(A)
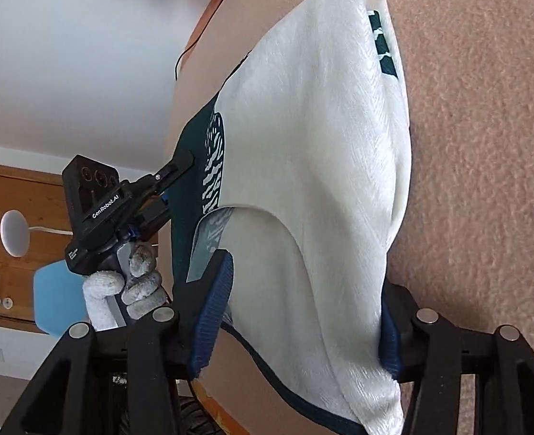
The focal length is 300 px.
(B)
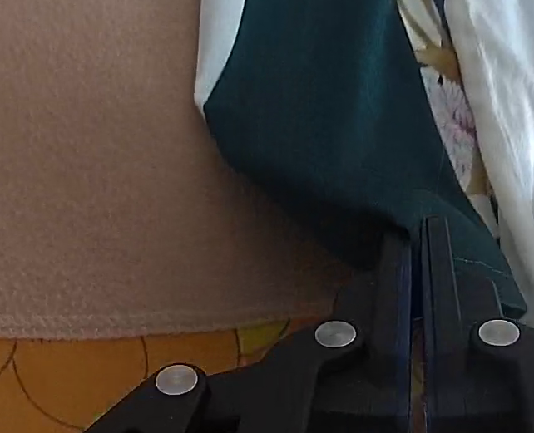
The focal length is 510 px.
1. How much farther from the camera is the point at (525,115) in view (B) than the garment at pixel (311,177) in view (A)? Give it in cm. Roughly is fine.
11 centimetres.
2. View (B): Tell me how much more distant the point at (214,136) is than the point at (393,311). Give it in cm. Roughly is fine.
9 centimetres.
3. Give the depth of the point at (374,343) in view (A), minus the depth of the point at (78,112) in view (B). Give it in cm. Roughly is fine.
-8 centimetres.
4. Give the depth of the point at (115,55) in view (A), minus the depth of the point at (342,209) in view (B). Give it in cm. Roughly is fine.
42 centimetres.
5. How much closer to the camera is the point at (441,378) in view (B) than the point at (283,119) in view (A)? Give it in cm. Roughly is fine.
8 centimetres.
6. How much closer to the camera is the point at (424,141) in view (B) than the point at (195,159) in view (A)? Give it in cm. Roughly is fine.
8 centimetres.
